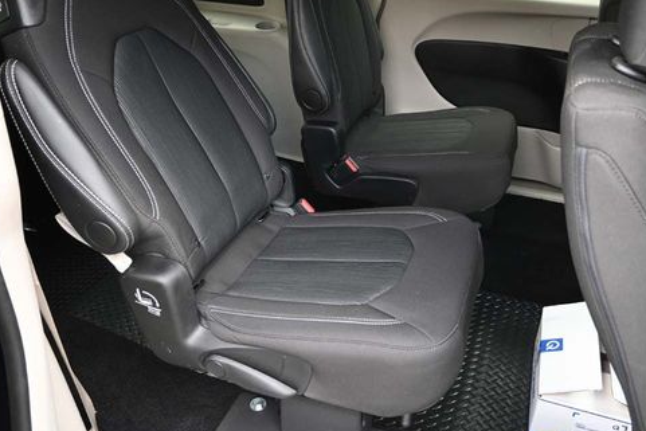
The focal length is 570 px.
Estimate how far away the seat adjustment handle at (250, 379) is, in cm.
107.3
